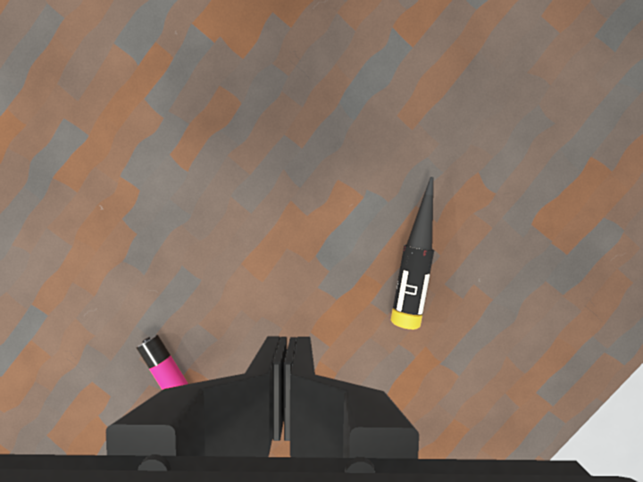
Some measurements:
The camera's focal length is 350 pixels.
**Question:** Tell me the distance from the viewpoint to the marker at (415, 267).
Options: 35.8 cm | 7.0 cm | 20.8 cm | 12.1 cm
**Answer:** 20.8 cm

**Question:** How far off is pixel (289, 267) from whoever took this picture?
Options: 22.7 cm | 11.9 cm
**Answer:** 22.7 cm

**Question:** Guess how far pixel (495, 231) is from the lens.
Options: 22.3 cm | 47.2 cm | 99.9 cm
**Answer:** 22.3 cm

**Question:** Tell me the distance from the camera to the battery at (161, 362).
Options: 47.7 cm | 22.2 cm
**Answer:** 22.2 cm

**Question:** Tell me how far it is between the marker at (415, 267) and pixel (562, 369).
Options: 12.6 cm | 26.4 cm
**Answer:** 12.6 cm

**Question:** At what distance from the camera does pixel (416, 261) appear?
Options: 20.8 cm | 44.7 cm
**Answer:** 20.8 cm

**Question:** Can you measure the battery at (161, 362) to pixel (109, 170)?
Options: 6.2 cm | 12.5 cm
**Answer:** 12.5 cm

**Question:** i need the depth for pixel (589, 261)
Options: 22.4 cm | 37.9 cm | 108.1 cm | 64.0 cm
**Answer:** 22.4 cm

